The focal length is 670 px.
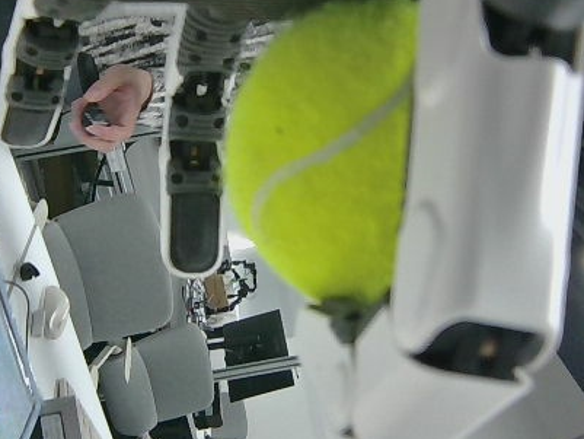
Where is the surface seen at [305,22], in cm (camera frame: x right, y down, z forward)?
(0.2, -3.2, 10.9)

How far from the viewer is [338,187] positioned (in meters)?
0.113

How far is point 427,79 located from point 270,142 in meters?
0.038

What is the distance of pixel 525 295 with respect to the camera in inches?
3.29

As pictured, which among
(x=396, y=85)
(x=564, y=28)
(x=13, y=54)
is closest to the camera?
(x=564, y=28)

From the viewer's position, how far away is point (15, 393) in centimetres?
92.0

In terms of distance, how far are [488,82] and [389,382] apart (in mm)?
42

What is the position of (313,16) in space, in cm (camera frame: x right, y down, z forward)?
(0.4, -3.3, 10.8)

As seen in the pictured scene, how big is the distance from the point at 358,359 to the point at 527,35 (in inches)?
2.02

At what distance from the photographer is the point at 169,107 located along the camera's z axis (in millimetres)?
210

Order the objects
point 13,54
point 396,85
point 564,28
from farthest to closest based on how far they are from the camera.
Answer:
point 13,54 > point 396,85 > point 564,28

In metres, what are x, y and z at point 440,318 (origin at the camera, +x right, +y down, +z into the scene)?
(0.018, 0.012, 0.083)

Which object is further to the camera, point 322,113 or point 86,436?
point 86,436

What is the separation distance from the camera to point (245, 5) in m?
0.105

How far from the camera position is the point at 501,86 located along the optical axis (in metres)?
0.079

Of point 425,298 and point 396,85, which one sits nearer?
point 425,298

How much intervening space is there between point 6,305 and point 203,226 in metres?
0.811

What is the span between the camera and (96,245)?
1917 millimetres

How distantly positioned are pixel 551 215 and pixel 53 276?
1316mm

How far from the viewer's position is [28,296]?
1.128 meters

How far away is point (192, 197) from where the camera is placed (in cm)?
21.3

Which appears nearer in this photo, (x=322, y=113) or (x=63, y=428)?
(x=322, y=113)
